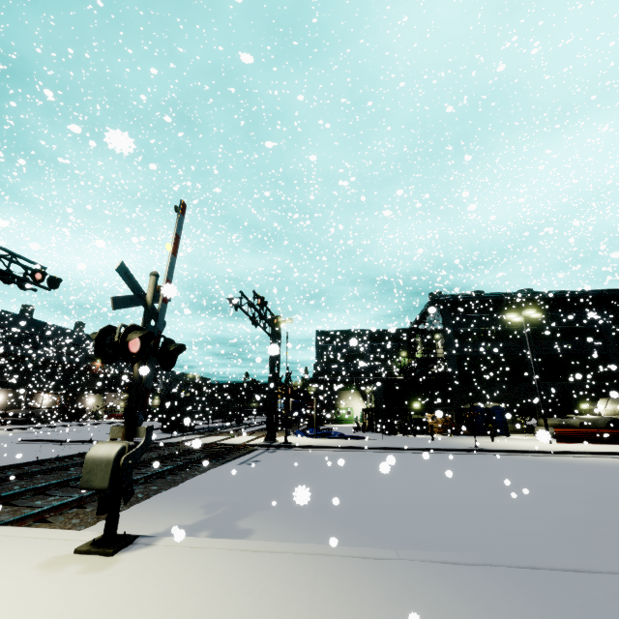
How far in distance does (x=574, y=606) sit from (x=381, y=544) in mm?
3170

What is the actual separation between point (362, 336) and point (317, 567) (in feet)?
157

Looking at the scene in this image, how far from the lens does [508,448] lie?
63.9 feet

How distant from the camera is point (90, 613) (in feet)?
11.9

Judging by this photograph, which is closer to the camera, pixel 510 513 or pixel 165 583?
pixel 165 583

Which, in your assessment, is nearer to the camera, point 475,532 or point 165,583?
point 165,583

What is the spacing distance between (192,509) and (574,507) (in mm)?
10549

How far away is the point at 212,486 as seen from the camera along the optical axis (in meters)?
10.5

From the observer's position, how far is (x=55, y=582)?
4.25m

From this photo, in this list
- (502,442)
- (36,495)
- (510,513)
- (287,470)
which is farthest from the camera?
(502,442)

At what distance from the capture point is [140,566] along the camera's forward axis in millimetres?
4711

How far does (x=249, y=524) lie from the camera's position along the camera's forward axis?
7168mm

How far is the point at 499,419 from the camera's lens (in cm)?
2959

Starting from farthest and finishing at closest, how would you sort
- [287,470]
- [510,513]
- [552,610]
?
[287,470], [510,513], [552,610]

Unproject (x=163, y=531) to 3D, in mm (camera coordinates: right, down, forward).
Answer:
(-3171, 4835, 6742)

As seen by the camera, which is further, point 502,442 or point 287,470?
point 502,442

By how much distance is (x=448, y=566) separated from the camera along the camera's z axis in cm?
478

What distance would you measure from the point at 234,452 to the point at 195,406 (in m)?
21.5

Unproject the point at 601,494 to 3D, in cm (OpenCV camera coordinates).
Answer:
(940, 597, 998)

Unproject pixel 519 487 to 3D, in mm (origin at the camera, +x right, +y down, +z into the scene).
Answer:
(7307, 6198, 10750)

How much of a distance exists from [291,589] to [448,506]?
6376mm

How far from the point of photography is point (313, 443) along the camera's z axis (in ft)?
69.7

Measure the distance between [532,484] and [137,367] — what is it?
13.7 meters
